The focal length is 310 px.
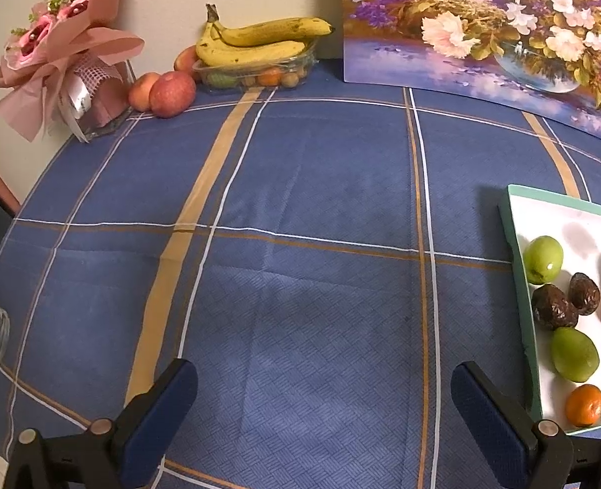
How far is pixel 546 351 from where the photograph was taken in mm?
177

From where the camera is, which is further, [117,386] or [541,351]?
[117,386]

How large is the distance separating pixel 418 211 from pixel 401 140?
0.10 meters

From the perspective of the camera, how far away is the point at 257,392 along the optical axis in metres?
0.20

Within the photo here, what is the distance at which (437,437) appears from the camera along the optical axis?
163mm

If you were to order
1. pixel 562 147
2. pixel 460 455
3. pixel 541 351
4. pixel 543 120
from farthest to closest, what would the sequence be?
1. pixel 543 120
2. pixel 562 147
3. pixel 541 351
4. pixel 460 455

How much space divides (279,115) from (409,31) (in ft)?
0.73

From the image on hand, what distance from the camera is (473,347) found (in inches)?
7.63

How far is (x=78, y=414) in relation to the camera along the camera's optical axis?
189 mm

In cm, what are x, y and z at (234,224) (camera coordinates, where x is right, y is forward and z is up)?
(-6.0, 27.8, 1.9)

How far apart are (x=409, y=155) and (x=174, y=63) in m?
0.46

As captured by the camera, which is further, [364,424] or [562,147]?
[562,147]

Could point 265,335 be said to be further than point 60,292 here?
No

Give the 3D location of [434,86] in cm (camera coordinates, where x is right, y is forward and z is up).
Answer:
(19.2, 37.8, 23.9)

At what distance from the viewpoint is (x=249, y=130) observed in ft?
1.17

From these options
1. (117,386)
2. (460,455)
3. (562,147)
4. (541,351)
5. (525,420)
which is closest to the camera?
(525,420)

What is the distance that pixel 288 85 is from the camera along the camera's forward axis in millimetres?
404

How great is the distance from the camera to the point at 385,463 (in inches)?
6.24

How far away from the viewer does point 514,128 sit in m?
0.33

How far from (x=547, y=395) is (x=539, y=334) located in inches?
2.08

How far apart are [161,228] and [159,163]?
0.11 m

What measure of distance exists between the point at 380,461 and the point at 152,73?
582 millimetres

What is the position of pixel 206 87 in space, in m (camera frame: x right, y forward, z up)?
(-0.154, 0.433, 0.255)
